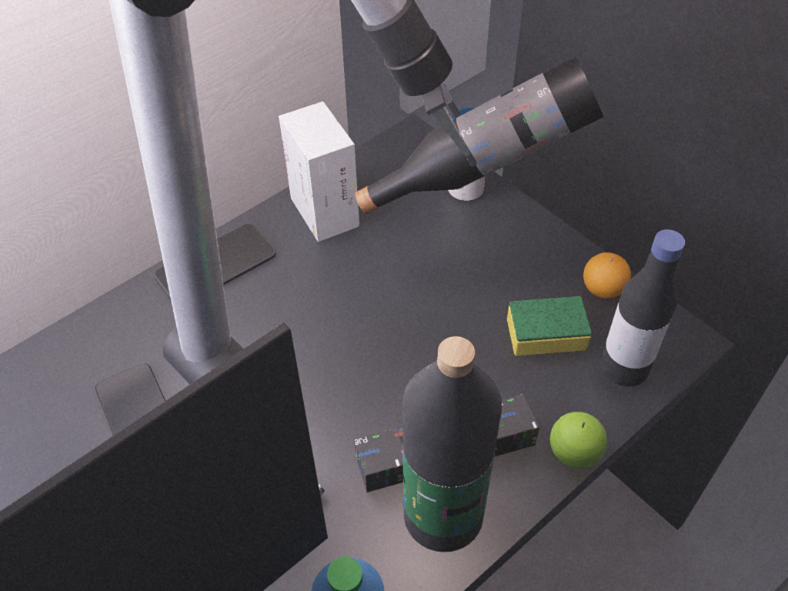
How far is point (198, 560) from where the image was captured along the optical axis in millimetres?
657

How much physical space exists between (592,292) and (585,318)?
0.212 ft

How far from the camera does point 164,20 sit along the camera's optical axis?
1.882 ft

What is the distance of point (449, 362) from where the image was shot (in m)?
0.685

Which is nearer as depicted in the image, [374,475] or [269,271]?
[374,475]

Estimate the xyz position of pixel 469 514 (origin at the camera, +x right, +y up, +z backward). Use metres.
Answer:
(0.075, -0.218, -0.844)

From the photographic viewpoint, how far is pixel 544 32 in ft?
4.586

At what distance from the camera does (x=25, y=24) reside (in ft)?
3.431

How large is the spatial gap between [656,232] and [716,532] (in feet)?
2.729

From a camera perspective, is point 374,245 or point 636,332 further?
point 374,245

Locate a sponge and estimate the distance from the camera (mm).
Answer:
(549, 325), 1046 mm

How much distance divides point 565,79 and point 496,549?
515 mm

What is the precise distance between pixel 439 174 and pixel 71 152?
55.8 centimetres

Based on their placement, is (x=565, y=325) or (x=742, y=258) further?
(x=742, y=258)

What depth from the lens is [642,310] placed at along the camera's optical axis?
92.5 cm

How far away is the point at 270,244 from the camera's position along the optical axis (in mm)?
1176

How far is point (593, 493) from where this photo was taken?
196.3 cm

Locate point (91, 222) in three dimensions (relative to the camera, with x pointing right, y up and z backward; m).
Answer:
(-0.465, 0.113, -1.302)
